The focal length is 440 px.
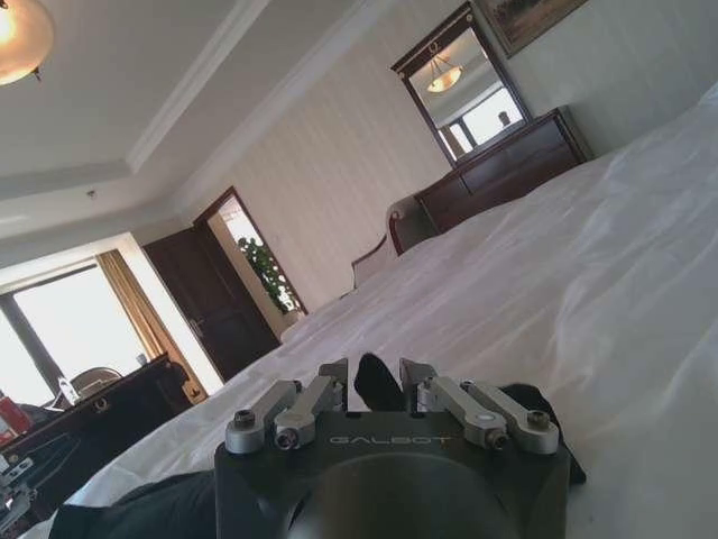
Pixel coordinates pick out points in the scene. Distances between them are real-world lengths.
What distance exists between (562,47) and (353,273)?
2567 mm

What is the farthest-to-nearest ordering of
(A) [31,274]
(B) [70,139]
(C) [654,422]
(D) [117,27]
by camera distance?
1. (A) [31,274]
2. (B) [70,139]
3. (D) [117,27]
4. (C) [654,422]

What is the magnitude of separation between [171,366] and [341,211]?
6.875ft

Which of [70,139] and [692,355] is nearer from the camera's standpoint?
[692,355]

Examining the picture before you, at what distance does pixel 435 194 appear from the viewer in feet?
10.931

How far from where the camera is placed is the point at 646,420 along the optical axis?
0.236 metres

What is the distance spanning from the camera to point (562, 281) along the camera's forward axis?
507mm

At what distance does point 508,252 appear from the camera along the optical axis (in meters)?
0.772

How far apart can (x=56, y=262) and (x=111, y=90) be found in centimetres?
240.9

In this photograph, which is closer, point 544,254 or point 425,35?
point 544,254

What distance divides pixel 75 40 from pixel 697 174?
3019 mm

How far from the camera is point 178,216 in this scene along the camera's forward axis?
5.451 meters

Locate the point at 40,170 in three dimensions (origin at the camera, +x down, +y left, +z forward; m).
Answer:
(-0.841, 2.531, 3.532)

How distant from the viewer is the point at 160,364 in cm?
337.2

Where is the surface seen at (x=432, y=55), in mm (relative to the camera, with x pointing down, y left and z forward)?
(-1699, -613, 3404)

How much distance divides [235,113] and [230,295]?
2.199 metres

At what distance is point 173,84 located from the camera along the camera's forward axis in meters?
3.403

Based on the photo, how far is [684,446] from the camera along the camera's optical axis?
209mm

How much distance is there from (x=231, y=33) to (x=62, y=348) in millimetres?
3966

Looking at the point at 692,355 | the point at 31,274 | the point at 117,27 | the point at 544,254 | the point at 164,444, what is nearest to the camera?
the point at 692,355

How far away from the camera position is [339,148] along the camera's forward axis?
4.142 metres

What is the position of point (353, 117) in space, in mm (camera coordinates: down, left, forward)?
(-1411, -3, 3960)

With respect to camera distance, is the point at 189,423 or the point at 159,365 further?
the point at 159,365
